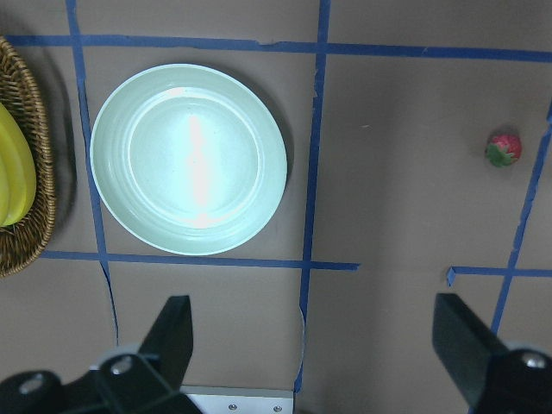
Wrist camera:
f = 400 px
Q: how far left or right do the fingers have to go to be in line with the red strawberry
A: right 19.9 centimeters
Q: What is the remaining forward travel for the fingers to reach the red strawberry?
A: 25.3 centimeters
Q: What translation, sideways and vertical only, points the jaws at the plate seen at (x=188, y=163)?
A: left 11.7 centimeters; up 2.7 centimeters
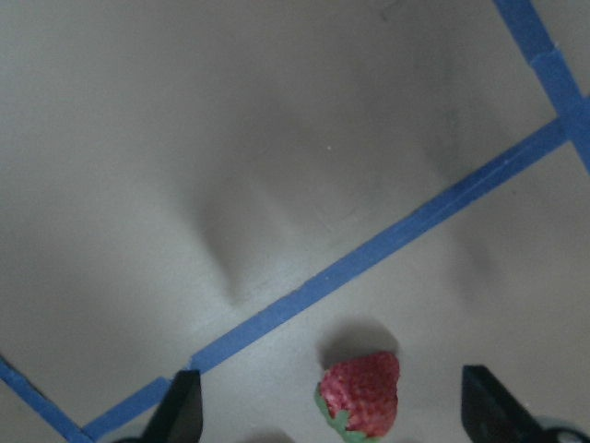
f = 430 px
Q: how far left or right do the fingers have to go to be in line with the strawberry
A: right 1.0 centimeters
